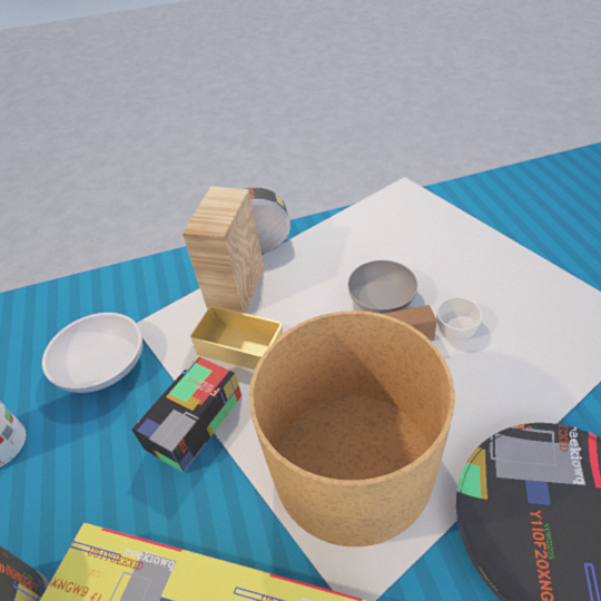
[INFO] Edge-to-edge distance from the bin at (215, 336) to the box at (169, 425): 2.5 cm
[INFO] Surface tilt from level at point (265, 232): 90 degrees
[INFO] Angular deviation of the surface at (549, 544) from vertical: 90 degrees
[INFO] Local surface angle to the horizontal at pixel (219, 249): 90 degrees
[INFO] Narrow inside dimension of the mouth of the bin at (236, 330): 4.5 cm
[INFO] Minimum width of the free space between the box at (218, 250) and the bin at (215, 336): 1.3 cm
